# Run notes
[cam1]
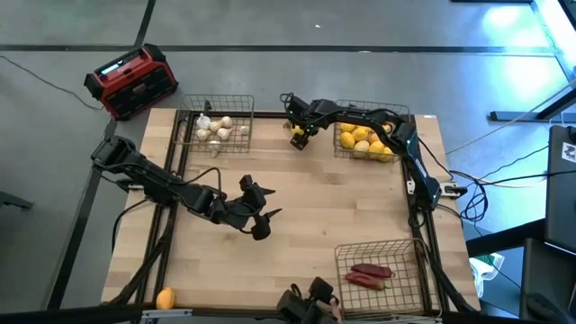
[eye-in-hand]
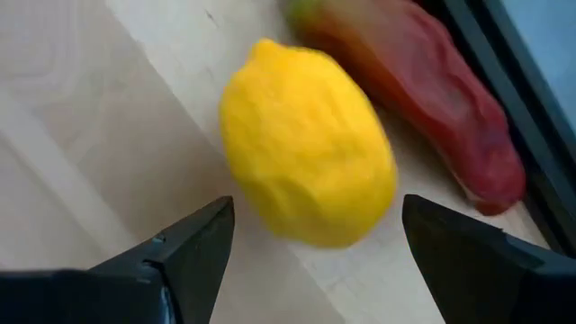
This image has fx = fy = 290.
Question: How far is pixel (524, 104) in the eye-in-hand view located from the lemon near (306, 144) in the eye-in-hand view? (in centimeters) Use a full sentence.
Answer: Measured in 3D, the distance from pixel (524, 104) in the eye-in-hand view to the lemon near (306, 144) in the eye-in-hand view is 9.0cm.

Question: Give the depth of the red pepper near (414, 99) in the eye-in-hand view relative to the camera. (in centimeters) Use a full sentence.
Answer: The z-distance from the camera to the red pepper near (414, 99) in the eye-in-hand view is 9.0cm.

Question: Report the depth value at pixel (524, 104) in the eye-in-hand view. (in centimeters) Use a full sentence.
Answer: The range from the camera to pixel (524, 104) in the eye-in-hand view is 10.7cm.

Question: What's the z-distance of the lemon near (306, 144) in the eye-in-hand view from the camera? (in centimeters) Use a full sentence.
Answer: In camera coordinates, the lemon near (306, 144) in the eye-in-hand view has a depth of 7.6cm.

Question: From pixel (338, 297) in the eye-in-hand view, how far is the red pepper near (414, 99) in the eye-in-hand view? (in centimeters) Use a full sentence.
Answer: The segment joining pixel (338, 297) in the eye-in-hand view and the red pepper near (414, 99) in the eye-in-hand view has a length of 8.6cm.

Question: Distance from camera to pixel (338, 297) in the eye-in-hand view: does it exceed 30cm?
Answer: no

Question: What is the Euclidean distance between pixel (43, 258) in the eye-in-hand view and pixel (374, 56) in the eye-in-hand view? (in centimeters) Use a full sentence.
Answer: The straight-line distance between pixel (43, 258) in the eye-in-hand view and pixel (374, 56) in the eye-in-hand view is 13.8cm.

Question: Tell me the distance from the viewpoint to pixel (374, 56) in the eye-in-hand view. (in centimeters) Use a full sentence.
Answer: From where the picture was taken, pixel (374, 56) in the eye-in-hand view is about 8.9cm away.

